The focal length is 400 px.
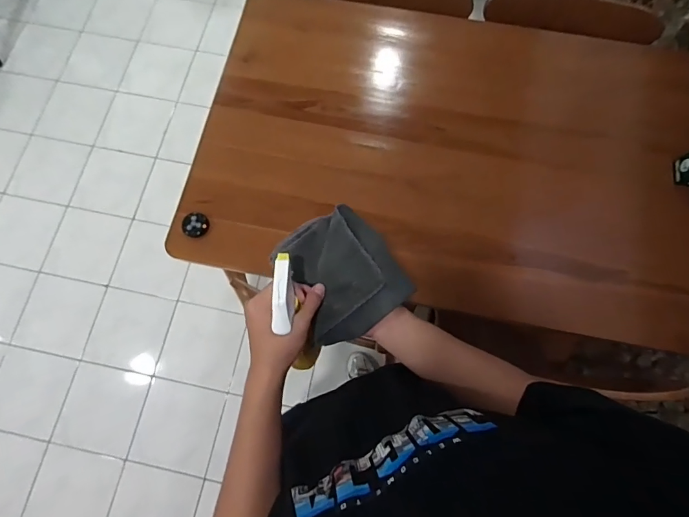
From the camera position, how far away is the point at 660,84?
1.036m

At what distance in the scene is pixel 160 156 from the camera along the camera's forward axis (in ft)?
5.564

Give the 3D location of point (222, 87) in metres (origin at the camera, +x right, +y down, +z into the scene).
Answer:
(-0.301, -0.420, 0.981)

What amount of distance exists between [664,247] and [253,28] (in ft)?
3.596

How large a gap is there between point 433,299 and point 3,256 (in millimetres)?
1776

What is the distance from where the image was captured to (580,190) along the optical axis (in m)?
1.019

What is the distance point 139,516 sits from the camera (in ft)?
4.606

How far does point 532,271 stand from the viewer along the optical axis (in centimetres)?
89.0

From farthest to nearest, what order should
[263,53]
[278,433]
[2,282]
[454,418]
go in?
[2,282] > [263,53] > [278,433] > [454,418]

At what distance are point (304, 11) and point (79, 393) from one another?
152.2 cm

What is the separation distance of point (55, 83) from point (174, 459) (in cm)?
172.7

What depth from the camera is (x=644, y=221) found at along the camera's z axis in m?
0.930

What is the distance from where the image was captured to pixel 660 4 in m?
1.186

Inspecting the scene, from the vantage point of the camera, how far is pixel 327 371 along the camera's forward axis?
1.476 meters

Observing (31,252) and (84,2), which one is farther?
(84,2)

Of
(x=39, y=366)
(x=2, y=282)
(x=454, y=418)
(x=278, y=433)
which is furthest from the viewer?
(x=2, y=282)

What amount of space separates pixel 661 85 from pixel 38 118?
90.10 inches

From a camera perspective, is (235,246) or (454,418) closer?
(454,418)

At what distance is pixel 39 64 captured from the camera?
1832 millimetres

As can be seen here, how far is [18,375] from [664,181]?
6.879 feet

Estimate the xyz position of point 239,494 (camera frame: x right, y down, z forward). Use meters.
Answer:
(-0.115, 0.257, 0.436)

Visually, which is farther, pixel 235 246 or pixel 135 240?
pixel 135 240

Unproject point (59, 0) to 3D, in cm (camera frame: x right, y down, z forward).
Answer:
(-133.9, -120.8, 187.3)
